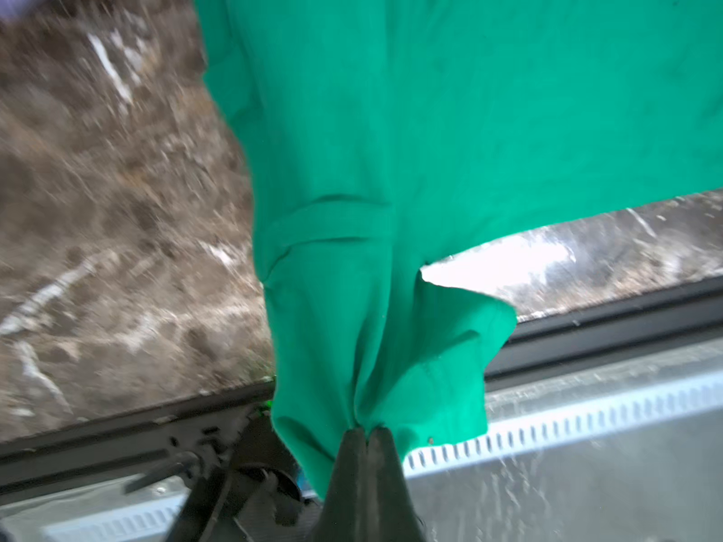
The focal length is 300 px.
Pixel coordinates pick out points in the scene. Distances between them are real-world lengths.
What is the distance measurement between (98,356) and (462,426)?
0.997 feet

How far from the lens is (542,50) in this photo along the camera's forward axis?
0.668 ft

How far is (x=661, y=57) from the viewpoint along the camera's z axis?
8.21 inches

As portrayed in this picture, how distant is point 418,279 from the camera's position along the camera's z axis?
0.780ft

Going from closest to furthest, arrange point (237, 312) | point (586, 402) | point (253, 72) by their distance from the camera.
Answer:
point (253, 72), point (237, 312), point (586, 402)

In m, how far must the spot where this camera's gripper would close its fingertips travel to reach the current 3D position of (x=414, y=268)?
0.154

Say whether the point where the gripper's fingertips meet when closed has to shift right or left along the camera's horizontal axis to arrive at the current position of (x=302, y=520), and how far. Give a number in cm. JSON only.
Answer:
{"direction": "left", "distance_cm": 4.1}

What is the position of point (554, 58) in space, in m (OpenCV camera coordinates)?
(0.132, -0.136, 0.205)

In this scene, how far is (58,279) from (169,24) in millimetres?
199

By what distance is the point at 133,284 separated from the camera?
24.4 centimetres

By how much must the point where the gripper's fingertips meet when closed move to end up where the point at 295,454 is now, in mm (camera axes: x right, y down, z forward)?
(-37, 42, 69)

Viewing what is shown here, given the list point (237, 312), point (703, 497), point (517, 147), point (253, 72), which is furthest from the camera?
point (703, 497)

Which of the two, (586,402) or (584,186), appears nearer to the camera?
(584,186)

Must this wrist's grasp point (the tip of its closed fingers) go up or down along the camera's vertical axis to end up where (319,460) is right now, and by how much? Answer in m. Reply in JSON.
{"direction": "down", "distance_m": 0.041}

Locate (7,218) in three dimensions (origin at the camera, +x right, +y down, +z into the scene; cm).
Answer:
(-26.3, -3.7, 22.9)

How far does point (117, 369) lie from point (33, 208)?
132mm

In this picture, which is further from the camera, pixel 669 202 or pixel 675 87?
pixel 669 202

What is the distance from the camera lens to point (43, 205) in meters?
0.227

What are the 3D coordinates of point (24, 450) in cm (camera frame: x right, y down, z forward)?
(-30.7, 15.4, 28.0)

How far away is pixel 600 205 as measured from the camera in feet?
0.774

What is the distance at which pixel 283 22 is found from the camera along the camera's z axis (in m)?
0.184

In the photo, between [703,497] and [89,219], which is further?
[703,497]

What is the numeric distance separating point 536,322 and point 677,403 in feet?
0.545

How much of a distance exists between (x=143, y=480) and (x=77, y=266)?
0.580ft

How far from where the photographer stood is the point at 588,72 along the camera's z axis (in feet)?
0.685

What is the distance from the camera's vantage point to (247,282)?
0.246 m

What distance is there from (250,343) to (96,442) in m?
0.169
